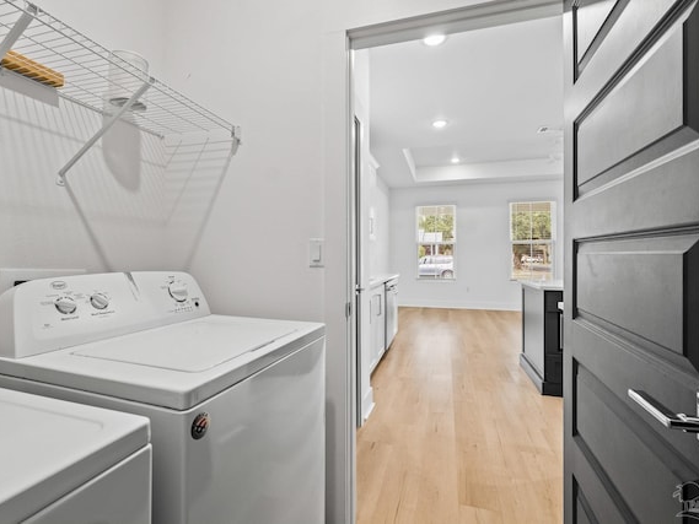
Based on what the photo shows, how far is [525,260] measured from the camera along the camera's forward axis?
711 cm

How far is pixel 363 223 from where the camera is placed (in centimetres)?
237

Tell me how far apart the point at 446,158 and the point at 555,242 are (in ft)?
8.64

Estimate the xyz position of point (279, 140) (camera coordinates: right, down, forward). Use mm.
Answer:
(-281, -488, 1482)

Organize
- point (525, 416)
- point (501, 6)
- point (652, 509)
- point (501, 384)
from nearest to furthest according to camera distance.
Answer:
point (652, 509) → point (501, 6) → point (525, 416) → point (501, 384)

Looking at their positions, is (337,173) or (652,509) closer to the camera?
(652,509)

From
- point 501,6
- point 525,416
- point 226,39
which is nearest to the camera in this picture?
point 501,6

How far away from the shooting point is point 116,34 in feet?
4.61

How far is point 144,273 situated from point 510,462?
2061 mm

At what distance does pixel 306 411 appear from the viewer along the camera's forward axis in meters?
1.13

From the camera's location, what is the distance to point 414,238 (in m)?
7.75

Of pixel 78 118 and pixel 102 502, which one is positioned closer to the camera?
pixel 102 502

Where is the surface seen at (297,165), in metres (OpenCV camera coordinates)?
(-0.20, -0.38, 1.46)

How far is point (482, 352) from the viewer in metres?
4.23

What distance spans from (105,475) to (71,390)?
343 millimetres

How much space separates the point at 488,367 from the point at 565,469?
8.62 feet

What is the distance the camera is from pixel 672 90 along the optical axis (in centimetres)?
63

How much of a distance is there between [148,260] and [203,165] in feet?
1.56

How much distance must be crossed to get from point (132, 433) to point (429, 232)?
24.4ft

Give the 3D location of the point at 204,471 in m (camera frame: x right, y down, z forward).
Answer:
(-0.28, 0.41, 0.72)

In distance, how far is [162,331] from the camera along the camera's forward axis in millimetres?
1189

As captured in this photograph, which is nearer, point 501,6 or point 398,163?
point 501,6

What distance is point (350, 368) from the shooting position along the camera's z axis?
146 centimetres
